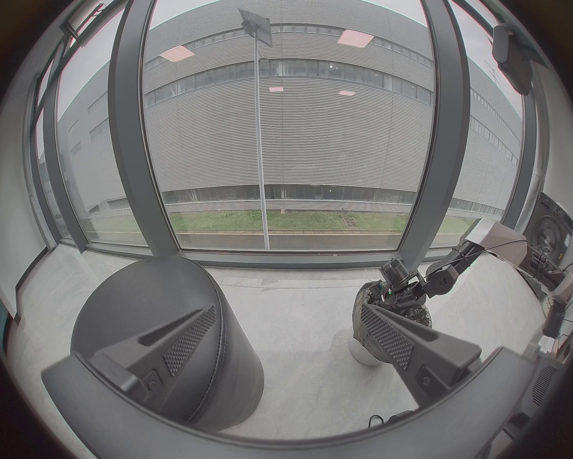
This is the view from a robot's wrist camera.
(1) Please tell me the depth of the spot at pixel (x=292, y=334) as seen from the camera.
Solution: 53.8 cm
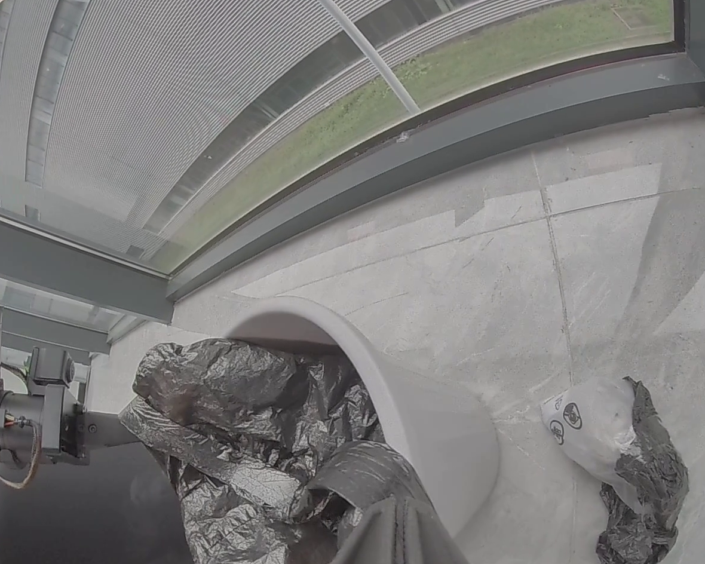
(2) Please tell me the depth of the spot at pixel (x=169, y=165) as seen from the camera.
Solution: 59.8 cm
